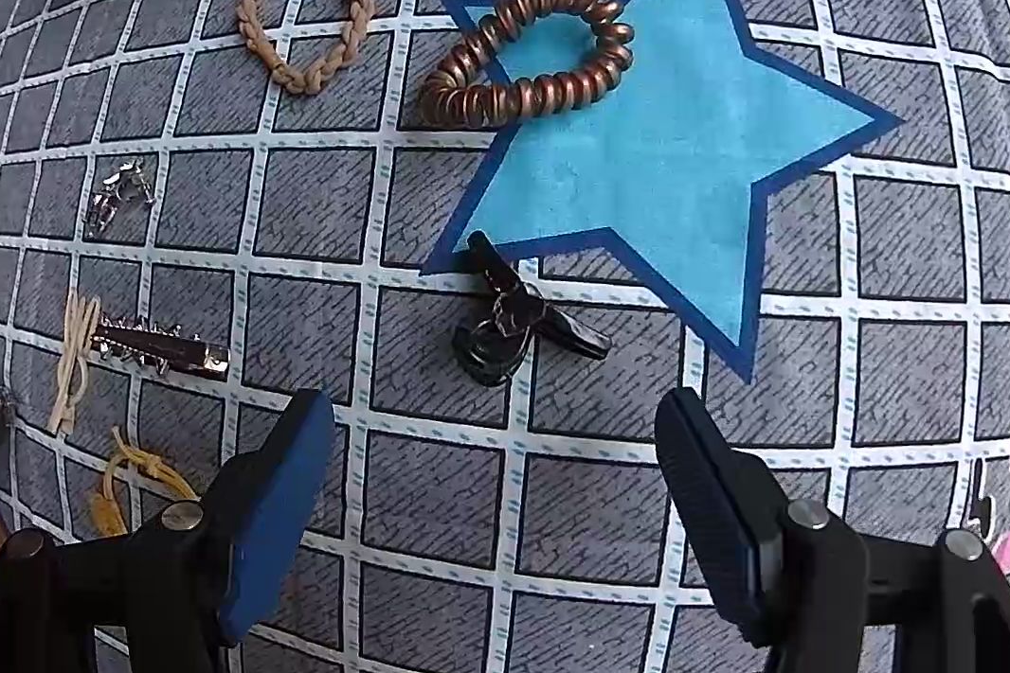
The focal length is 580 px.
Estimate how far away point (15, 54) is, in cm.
22.2
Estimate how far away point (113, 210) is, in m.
0.182
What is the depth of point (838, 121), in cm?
14.1
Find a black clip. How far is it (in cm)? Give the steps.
Location: (489, 350)
Endpoints: (470, 376), (539, 293)
Apparent size = √((539 − 470)² + (376 − 293)²) = 108 px
True size ≈ 2.6 cm
Distance from the camera = focal length × true size / apparent size = 580 × 2.6 / 108 = 14.0 cm
